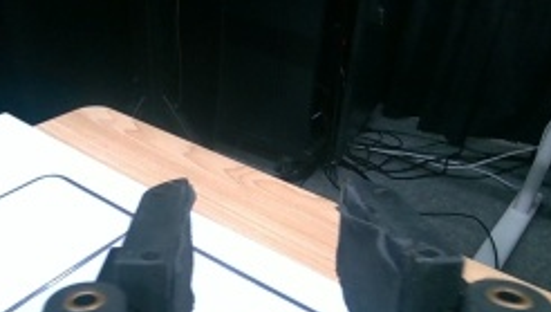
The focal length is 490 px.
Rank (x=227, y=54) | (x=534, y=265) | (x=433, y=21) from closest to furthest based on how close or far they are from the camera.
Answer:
(x=534, y=265) < (x=227, y=54) < (x=433, y=21)

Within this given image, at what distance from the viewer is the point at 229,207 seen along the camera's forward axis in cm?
36.6

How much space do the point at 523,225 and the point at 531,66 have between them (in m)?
0.624

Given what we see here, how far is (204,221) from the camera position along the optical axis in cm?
32.3

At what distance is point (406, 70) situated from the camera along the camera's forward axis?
6.614 feet

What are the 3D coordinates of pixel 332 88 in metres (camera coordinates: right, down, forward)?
(0.173, -0.208, 1.574)

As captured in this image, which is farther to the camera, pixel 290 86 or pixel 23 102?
pixel 290 86

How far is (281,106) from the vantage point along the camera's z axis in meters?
1.592

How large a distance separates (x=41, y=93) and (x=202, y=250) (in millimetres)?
1054

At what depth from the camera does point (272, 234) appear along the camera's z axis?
13.38 inches

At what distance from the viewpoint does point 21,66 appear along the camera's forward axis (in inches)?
43.55

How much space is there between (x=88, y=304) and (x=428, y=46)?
6.614 feet

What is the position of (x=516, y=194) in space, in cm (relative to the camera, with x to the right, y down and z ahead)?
(80.9, 13.3, 173.6)

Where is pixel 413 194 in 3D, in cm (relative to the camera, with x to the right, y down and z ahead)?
(45.3, 13.0, 167.7)

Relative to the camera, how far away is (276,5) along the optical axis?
1438 millimetres

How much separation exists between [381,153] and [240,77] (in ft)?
2.108

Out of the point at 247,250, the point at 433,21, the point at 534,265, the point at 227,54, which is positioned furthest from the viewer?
the point at 433,21

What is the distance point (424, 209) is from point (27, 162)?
1418 mm

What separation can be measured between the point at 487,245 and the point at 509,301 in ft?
4.902

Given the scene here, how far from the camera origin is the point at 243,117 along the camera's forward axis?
166.1 centimetres

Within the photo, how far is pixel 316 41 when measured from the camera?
1.447 m

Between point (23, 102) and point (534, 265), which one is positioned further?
point (534, 265)

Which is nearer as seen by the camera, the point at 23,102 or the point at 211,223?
the point at 211,223
